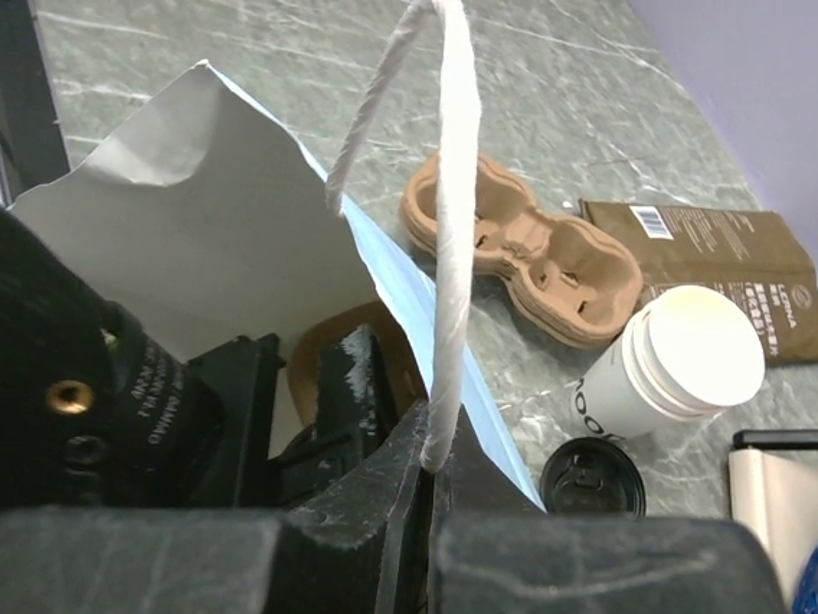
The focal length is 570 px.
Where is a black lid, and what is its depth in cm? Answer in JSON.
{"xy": [589, 476], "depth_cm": 46.0}
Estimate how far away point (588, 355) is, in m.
0.521
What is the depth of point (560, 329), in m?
0.461
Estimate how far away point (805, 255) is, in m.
0.642
